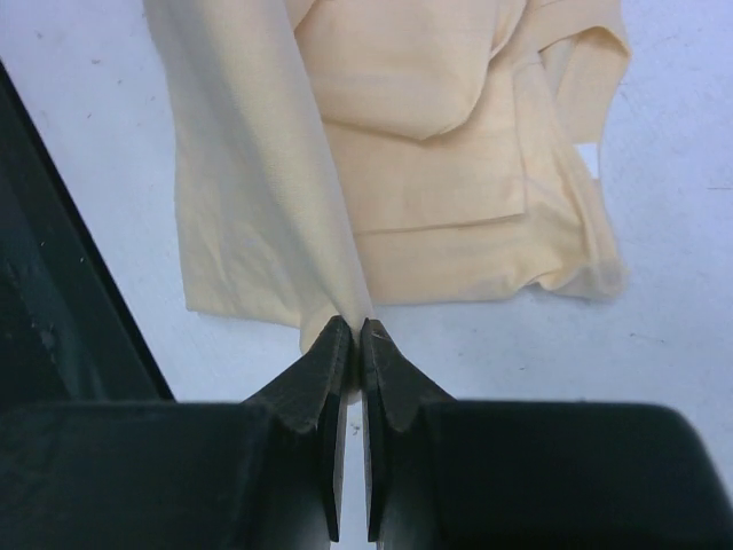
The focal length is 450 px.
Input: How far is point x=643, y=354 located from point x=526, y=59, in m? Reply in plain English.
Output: Just about 0.196 meters.
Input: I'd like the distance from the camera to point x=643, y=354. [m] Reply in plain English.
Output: Roughly 0.271 meters from the viewpoint.
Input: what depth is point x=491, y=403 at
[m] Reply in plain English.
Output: Maybe 0.034 meters.
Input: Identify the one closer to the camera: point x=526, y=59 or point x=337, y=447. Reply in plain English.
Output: The closer one is point x=337, y=447.
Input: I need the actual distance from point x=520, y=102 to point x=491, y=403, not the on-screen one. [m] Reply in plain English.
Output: About 0.288 meters, straight-line.
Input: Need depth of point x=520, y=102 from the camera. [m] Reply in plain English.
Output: Point x=520, y=102 sits about 0.281 meters away.
